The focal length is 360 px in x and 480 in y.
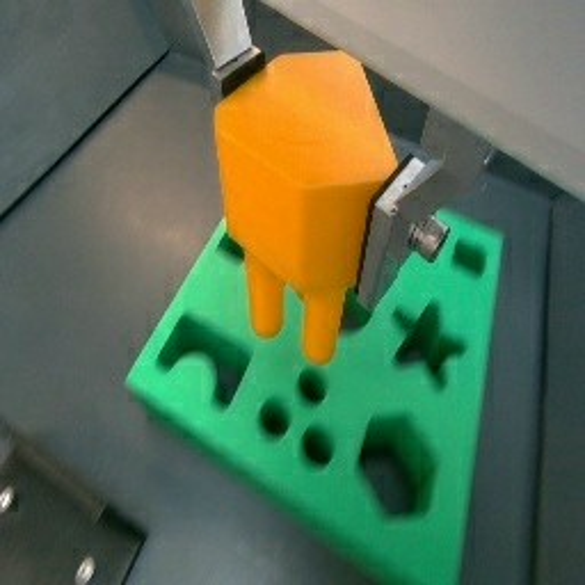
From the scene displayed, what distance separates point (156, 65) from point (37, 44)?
0.486 feet

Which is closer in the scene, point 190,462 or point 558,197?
point 190,462

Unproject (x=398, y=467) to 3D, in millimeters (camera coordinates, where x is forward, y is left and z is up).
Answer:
(274, -87, -101)

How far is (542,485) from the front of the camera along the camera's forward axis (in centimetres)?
26.4

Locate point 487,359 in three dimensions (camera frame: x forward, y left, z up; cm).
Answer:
(31.5, -17.9, -4.5)

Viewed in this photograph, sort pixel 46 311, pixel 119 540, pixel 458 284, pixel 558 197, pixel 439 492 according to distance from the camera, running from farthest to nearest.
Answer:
pixel 558 197 > pixel 46 311 > pixel 458 284 > pixel 119 540 > pixel 439 492

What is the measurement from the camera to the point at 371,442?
270 mm

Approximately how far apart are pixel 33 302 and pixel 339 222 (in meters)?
0.339

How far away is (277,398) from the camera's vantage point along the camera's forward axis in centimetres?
24.6

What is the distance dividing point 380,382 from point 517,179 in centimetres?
29.7

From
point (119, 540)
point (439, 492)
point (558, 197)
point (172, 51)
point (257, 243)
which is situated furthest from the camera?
point (172, 51)

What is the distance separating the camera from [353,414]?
0.241 meters

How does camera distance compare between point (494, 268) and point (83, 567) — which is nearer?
point (83, 567)

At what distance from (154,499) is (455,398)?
8.82 inches

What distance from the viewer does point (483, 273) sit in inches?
11.72

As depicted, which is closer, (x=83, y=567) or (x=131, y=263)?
(x=83, y=567)

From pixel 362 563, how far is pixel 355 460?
0.051 metres

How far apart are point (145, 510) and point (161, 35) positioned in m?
0.489

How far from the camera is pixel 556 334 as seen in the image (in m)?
0.313

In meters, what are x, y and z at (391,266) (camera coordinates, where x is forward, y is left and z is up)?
(0.119, -0.035, 0.007)

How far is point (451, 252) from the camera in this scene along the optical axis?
0.304m

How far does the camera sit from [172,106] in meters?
0.472

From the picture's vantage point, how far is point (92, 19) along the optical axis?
0.457 meters
